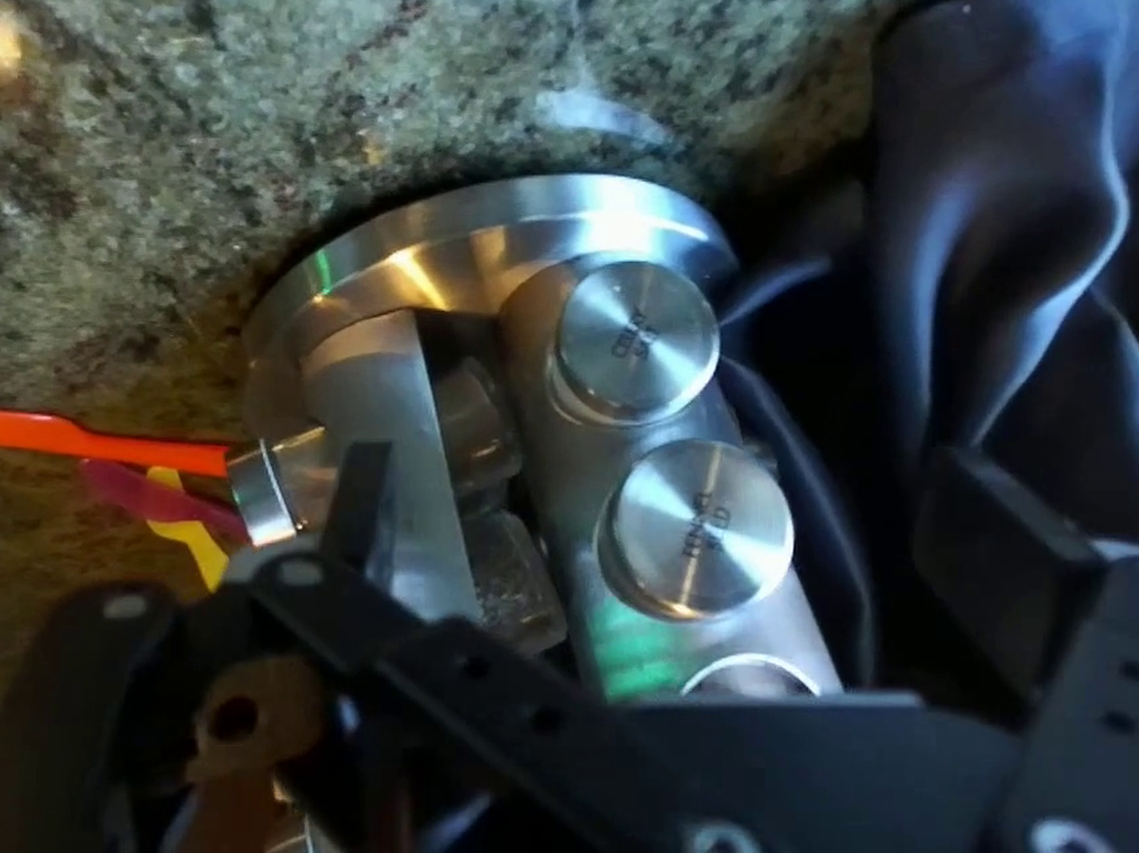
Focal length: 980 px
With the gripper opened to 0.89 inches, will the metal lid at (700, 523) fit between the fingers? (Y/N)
N
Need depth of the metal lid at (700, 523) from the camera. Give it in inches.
Approx. 9.6 inches
